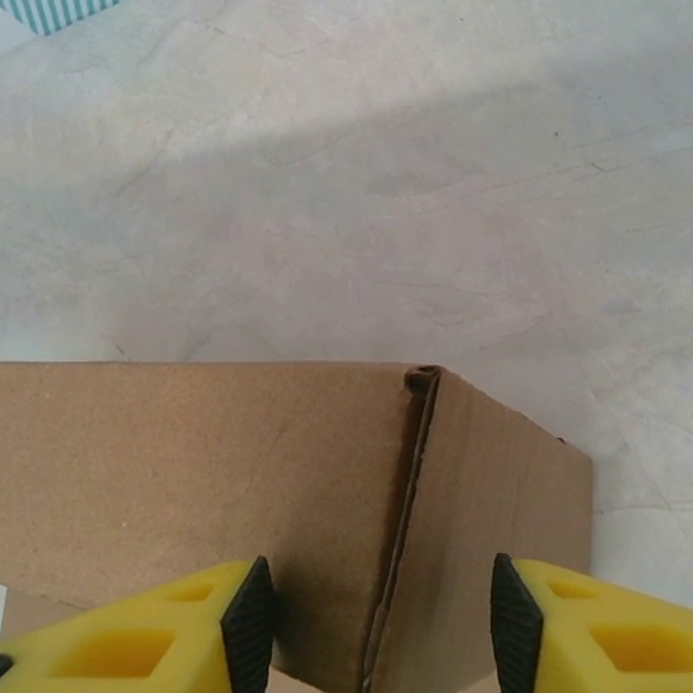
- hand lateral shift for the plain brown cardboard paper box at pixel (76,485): left: 64 mm
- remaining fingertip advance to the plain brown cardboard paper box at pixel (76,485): 34 mm
